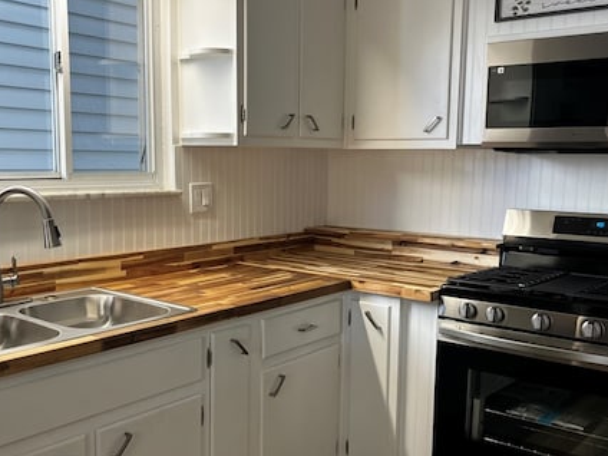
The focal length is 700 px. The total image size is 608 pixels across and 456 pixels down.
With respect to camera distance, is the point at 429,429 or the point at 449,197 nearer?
the point at 429,429

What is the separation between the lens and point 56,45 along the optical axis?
2.32 metres

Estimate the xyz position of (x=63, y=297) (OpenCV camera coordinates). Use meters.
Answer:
(-0.76, 0.22, 2.18)

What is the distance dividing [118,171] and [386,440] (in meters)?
1.41

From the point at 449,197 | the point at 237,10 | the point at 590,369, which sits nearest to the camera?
the point at 590,369

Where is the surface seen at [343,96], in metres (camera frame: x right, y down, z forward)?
(0.17, -0.57, 3.05)

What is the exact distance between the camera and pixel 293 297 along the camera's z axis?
92.1 inches

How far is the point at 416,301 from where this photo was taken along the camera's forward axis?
2.49m

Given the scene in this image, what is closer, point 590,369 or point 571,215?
point 590,369

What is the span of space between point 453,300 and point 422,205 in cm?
83

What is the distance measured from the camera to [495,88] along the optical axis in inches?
101

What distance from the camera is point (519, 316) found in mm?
2236

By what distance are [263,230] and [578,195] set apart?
4.30 feet

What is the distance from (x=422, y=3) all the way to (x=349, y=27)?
0.35 metres

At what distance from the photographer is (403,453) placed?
257cm

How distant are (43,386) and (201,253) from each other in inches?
48.1

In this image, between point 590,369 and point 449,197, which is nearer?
point 590,369

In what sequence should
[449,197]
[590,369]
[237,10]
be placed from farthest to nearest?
[449,197] > [237,10] > [590,369]

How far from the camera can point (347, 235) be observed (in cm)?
328

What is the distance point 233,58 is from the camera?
2.52 m

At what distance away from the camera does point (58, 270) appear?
7.46 feet

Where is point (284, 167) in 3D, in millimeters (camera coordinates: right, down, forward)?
(-89, -278, 3203)

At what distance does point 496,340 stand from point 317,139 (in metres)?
1.13
